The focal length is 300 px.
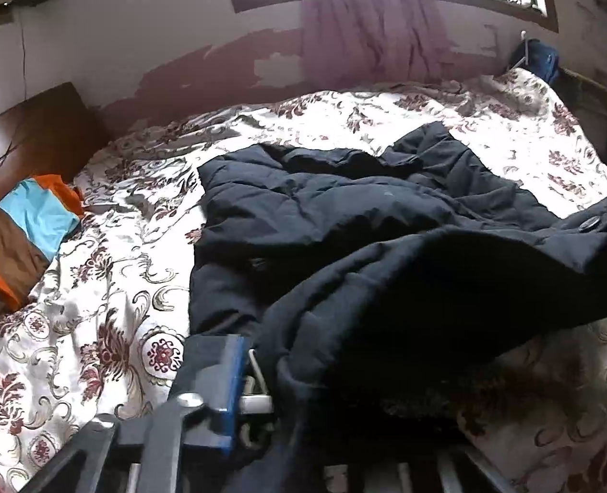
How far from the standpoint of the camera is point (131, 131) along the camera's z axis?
1222 mm

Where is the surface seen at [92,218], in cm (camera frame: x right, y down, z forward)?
(-57.2, -8.5, 65.0)

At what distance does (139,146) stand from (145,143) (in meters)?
0.03

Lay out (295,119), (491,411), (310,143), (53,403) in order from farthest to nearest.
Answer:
(295,119)
(310,143)
(53,403)
(491,411)

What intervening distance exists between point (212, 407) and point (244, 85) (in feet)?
4.41

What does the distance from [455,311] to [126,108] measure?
1570mm

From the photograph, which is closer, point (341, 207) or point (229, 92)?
point (341, 207)

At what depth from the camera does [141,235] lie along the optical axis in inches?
20.91

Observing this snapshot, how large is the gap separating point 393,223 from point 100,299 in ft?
1.52

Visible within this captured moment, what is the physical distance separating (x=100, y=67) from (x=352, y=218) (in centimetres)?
152.1

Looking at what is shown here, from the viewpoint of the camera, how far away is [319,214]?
30.6cm

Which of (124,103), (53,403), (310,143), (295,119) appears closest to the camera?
(53,403)

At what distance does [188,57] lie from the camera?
3.440 ft

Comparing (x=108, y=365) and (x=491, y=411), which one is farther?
(x=108, y=365)

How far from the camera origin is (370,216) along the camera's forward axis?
286 mm

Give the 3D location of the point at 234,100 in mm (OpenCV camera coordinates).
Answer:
(-294, -669, 1188)

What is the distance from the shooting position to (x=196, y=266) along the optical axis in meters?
0.30

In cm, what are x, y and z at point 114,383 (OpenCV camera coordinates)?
(-20.1, 14.8, 24.3)

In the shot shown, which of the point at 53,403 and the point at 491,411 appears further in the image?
the point at 53,403

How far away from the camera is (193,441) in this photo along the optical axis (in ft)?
0.18

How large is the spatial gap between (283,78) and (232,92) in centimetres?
24.2

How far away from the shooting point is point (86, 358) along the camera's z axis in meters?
0.31

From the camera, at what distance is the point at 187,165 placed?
74.5 centimetres
